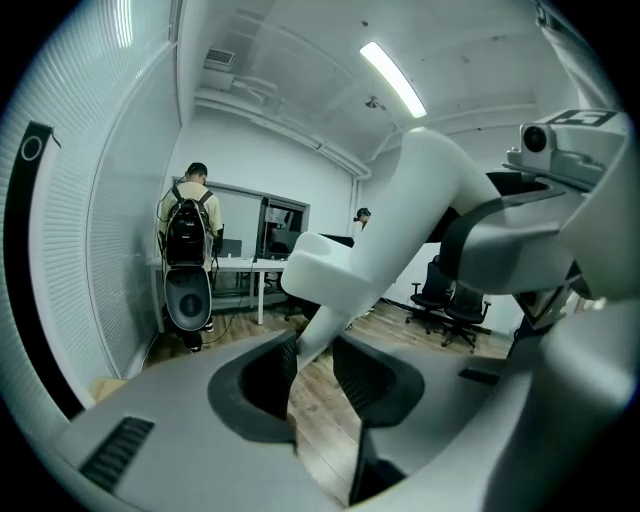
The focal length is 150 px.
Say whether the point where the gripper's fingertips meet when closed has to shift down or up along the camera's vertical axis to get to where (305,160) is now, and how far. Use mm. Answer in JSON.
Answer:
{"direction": "up", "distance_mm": 1852}

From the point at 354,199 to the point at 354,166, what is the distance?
0.76 m

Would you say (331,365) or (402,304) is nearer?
(331,365)

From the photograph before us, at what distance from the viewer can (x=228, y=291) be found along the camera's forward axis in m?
2.43

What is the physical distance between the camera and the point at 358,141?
285.9 cm

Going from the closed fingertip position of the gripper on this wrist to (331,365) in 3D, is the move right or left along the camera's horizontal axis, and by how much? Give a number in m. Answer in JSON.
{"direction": "right", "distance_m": 0.108}

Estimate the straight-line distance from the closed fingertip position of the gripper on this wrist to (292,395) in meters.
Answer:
1.20

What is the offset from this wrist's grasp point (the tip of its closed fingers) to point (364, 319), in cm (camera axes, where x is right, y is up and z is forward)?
(69.9, -92.4, 206.9)

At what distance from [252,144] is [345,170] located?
81.98 inches

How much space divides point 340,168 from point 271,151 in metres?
1.59

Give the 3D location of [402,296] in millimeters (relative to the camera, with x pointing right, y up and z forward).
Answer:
(1664, -798, 2721)

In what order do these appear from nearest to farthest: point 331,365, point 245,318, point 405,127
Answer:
point 331,365
point 245,318
point 405,127

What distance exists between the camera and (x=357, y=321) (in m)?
2.10

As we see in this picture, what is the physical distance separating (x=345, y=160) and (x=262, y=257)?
2497 millimetres

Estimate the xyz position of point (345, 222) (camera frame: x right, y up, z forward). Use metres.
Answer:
(0.605, 0.769, 3.330)

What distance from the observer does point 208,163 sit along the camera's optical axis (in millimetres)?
1624

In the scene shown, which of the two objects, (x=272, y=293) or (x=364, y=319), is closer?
(x=364, y=319)

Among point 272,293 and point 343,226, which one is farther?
point 343,226

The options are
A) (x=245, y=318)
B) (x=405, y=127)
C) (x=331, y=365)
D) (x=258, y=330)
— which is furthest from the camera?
(x=405, y=127)

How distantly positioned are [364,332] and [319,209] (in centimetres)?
227.0

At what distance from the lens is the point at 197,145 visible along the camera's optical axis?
1463 millimetres

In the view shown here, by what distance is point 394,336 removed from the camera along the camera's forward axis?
1712 millimetres

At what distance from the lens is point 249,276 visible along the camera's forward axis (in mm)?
2610

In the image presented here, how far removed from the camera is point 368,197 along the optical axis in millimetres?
3347

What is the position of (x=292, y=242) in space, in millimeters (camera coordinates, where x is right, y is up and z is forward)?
(-401, 214, 2279)

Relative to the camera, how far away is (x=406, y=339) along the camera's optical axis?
5.358 ft

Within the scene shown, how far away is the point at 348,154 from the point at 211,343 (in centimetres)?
362.8
